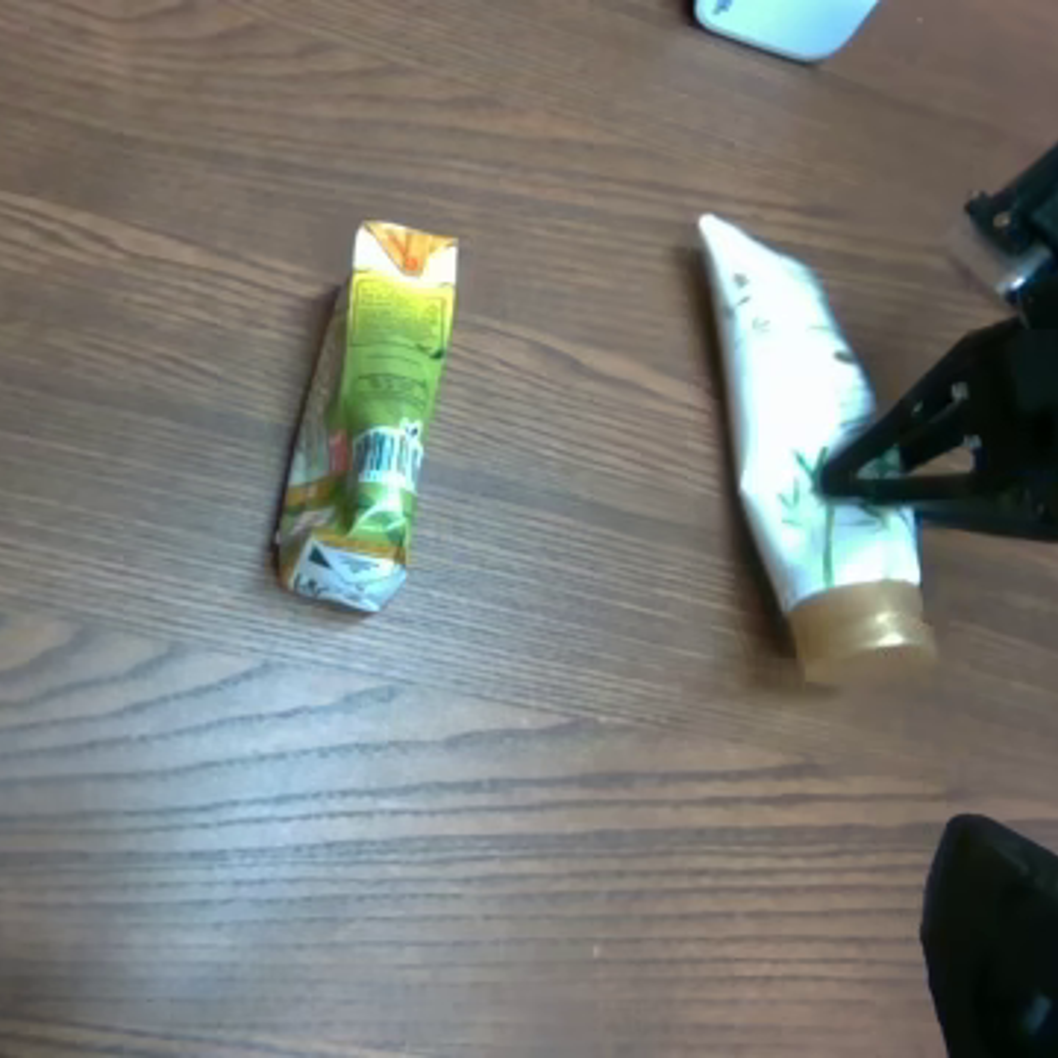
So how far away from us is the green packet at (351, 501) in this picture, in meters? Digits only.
0.31
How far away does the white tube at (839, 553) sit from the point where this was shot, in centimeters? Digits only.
37
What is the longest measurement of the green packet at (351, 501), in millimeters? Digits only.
140
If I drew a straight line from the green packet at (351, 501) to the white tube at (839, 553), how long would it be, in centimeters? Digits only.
20
